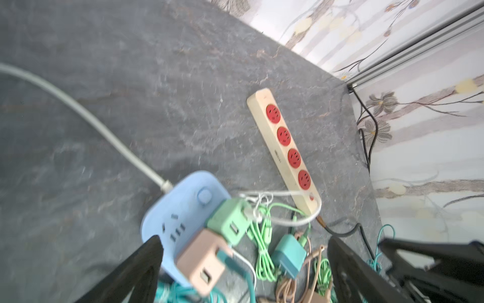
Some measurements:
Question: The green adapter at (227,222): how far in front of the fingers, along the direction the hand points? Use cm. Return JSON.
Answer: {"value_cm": 5.4}

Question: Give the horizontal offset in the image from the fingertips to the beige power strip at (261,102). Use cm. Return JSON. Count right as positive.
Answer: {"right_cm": 2.8}

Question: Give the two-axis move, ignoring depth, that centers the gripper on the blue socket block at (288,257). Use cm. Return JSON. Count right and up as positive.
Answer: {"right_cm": 6.3, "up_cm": -16.1}

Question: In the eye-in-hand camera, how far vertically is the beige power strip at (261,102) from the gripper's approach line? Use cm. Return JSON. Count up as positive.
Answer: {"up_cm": 2.0}

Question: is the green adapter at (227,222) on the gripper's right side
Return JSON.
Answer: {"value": false}

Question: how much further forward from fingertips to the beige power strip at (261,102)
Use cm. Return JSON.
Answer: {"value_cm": 24.9}

